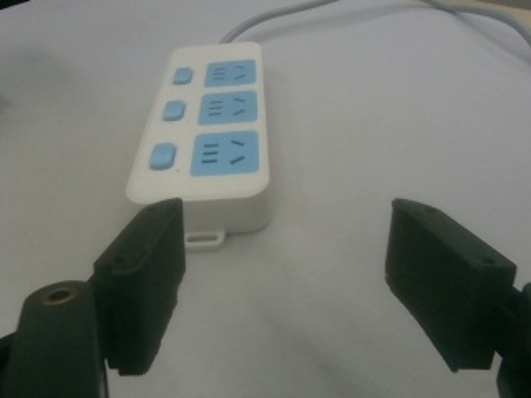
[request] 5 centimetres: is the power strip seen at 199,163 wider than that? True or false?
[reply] true
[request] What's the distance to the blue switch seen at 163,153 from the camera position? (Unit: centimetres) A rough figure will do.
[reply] Around 19 centimetres.
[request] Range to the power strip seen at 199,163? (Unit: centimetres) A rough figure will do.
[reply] The power strip seen at 199,163 sits about 18 centimetres away.
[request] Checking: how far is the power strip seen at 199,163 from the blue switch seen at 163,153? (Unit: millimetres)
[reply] Approximately 21 millimetres.
